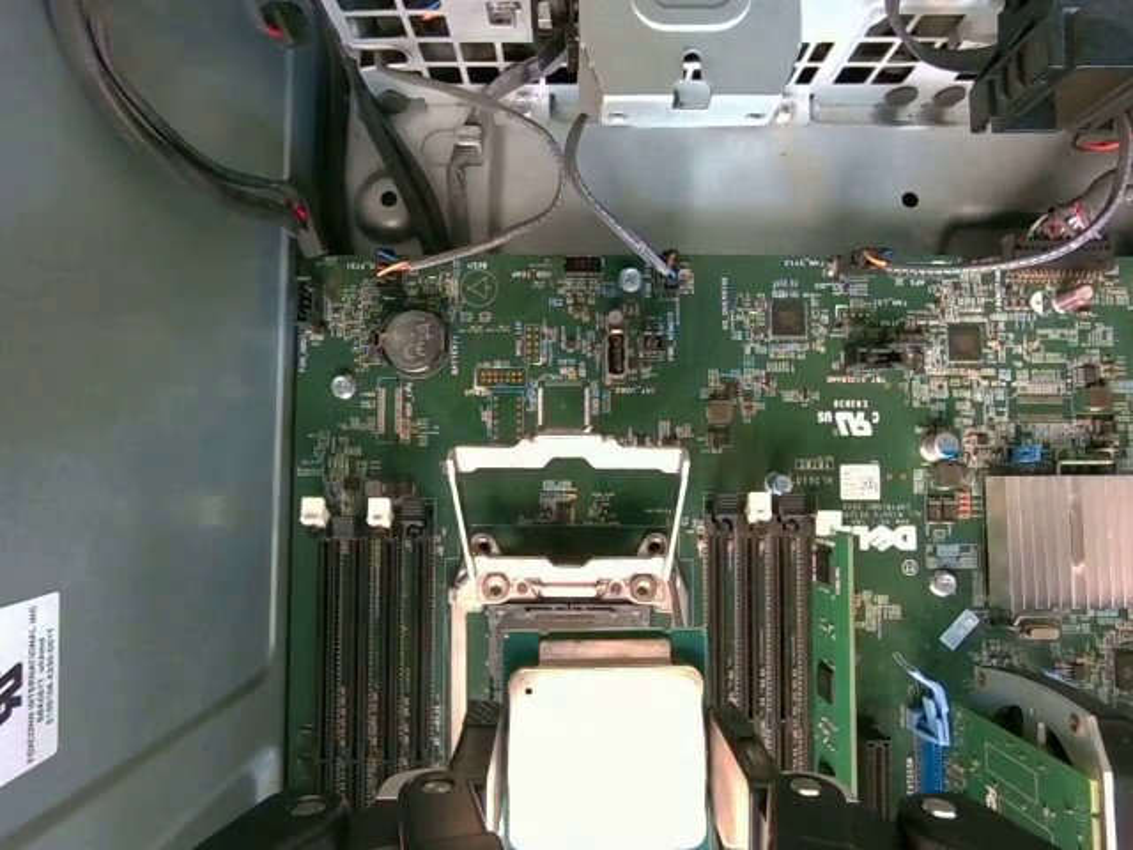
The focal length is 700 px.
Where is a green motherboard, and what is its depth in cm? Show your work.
Location: (863, 402)
Endpoints: (292, 543), (1016, 554)
Apparent size = sqrt((1016 - 292)^2 + (554 - 543)^2) = 724 px
Physical size: about 22.8 cm
Depth = focal length * physical size / apparent size = 700 * 22.8 / 724 = 22.0 cm
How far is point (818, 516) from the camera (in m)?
0.209
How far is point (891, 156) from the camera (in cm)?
24.8
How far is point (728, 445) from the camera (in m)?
0.228
